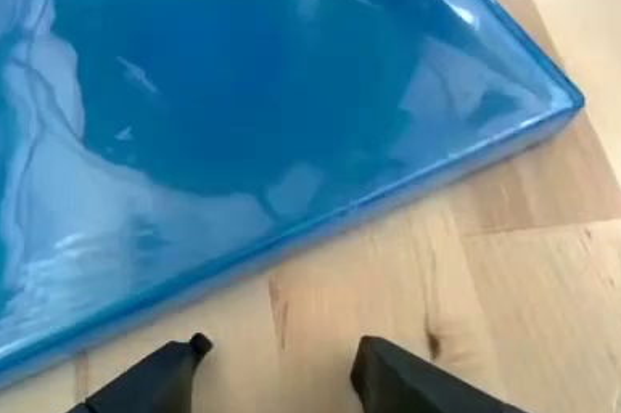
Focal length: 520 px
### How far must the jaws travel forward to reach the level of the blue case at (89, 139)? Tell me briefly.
It's 29 mm.

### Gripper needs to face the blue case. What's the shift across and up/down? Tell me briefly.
Move the gripper 44 mm left and 43 mm up.

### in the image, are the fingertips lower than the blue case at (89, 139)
Yes.

